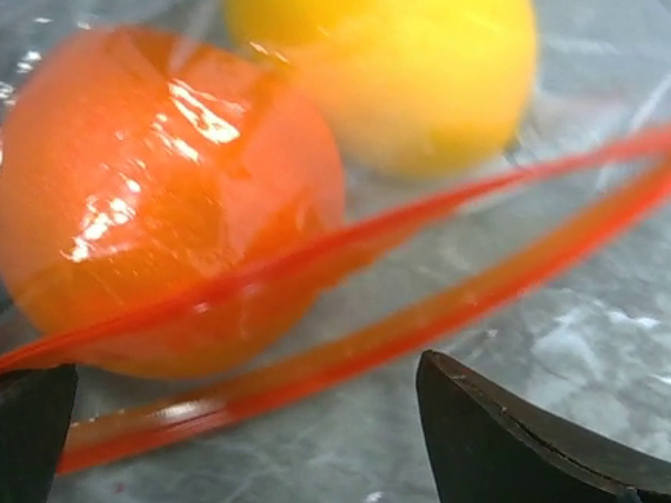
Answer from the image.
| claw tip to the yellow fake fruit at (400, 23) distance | 3.6 in |
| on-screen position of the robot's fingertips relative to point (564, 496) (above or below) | above |
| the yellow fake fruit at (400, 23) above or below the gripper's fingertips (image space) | above |
